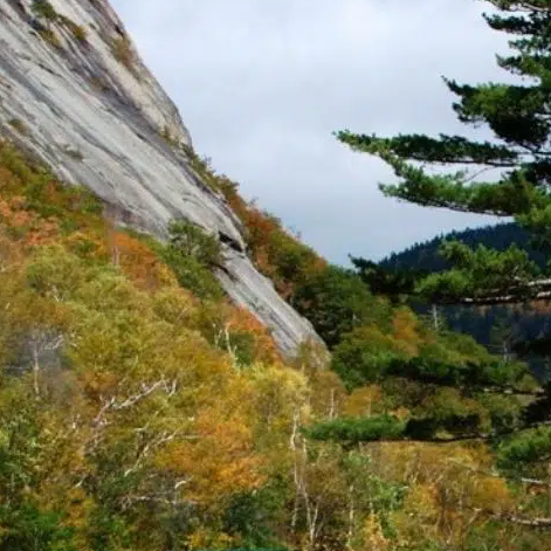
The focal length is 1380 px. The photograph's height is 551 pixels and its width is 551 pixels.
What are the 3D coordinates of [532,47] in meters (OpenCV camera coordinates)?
(5.04, -4.46, 27.87)

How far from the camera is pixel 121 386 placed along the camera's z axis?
44.7 meters

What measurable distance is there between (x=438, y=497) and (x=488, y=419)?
39676 millimetres

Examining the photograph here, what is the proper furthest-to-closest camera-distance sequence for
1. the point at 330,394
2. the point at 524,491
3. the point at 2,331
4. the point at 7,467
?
the point at 330,394
the point at 2,331
the point at 7,467
the point at 524,491

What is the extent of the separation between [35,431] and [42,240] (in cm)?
2398

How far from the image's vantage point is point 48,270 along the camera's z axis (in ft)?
168

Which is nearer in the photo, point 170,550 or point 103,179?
point 170,550

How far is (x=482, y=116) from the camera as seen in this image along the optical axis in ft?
89.2

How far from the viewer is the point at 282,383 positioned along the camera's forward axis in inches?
2398

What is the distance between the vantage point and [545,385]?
27.0 m

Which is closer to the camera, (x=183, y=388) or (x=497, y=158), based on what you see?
(x=497, y=158)

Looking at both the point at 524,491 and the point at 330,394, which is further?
the point at 330,394

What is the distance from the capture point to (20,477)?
36.3 meters

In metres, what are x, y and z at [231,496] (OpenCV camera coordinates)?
(-1.67, 8.33, 51.56)

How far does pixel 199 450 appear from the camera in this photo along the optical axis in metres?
46.8

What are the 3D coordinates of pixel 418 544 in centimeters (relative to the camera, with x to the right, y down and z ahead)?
(213, 402, 2052)

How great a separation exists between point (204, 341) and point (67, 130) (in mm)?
22438

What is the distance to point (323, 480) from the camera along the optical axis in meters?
58.2

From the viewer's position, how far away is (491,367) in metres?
26.5

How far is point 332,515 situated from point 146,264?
17106mm

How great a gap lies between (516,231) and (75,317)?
65.7ft

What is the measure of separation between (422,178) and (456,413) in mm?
4426

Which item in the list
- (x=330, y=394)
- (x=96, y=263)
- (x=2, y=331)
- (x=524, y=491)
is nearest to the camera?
(x=524, y=491)
